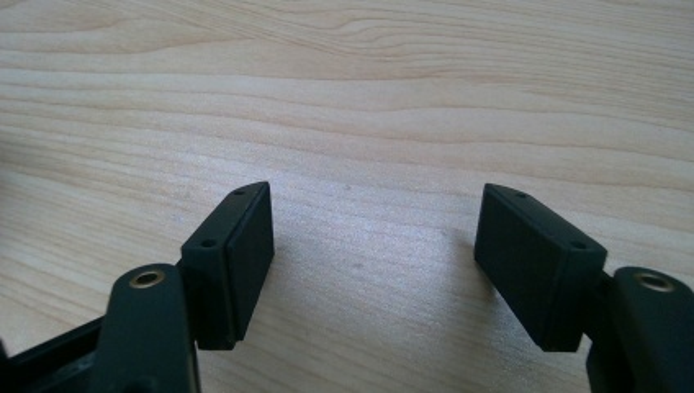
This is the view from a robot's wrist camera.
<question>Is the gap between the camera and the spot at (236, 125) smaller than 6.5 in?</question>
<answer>yes</answer>
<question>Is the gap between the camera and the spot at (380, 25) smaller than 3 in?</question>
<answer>no</answer>
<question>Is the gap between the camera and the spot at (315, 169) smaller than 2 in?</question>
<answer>no</answer>
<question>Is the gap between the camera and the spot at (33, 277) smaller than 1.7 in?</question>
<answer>no</answer>
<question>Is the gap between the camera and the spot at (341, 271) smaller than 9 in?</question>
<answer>yes</answer>
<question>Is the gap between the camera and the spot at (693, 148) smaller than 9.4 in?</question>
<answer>yes</answer>
